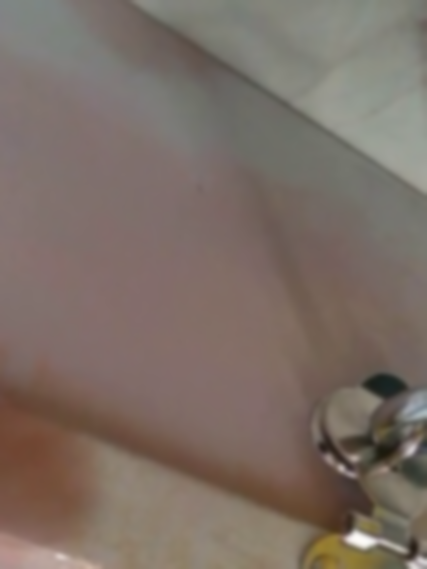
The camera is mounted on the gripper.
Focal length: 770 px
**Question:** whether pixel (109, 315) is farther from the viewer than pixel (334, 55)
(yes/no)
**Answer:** no

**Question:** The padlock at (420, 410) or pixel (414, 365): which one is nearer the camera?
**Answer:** Of pixel (414, 365) and the padlock at (420, 410), the one nearer the lens is the padlock at (420, 410).

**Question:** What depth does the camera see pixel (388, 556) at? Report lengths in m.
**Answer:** From where the picture was taken, pixel (388, 556) is about 0.098 meters away.

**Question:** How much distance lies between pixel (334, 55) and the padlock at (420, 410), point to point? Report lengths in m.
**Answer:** The vector from pixel (334, 55) to the padlock at (420, 410) has a length of 0.058 meters.

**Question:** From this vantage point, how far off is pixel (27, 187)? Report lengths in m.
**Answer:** Pixel (27, 187) is at a depth of 0.098 meters.

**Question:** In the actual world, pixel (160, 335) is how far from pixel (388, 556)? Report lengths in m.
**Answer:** Going straight from pixel (160, 335) to pixel (388, 556) covers 0.042 meters.

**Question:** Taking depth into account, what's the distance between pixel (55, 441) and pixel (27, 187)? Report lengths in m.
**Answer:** Pixel (27, 187) lies at a distance from pixel (55, 441) of about 0.033 meters.

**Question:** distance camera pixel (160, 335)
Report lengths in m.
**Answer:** The distance between the lens and pixel (160, 335) is 0.098 meters.

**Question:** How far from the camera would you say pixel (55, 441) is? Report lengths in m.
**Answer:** The camera is separated from pixel (55, 441) by 0.083 meters.

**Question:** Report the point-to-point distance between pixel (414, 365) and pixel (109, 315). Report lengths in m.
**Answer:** Taking depth into account, pixel (414, 365) and pixel (109, 315) are 0.054 meters apart.

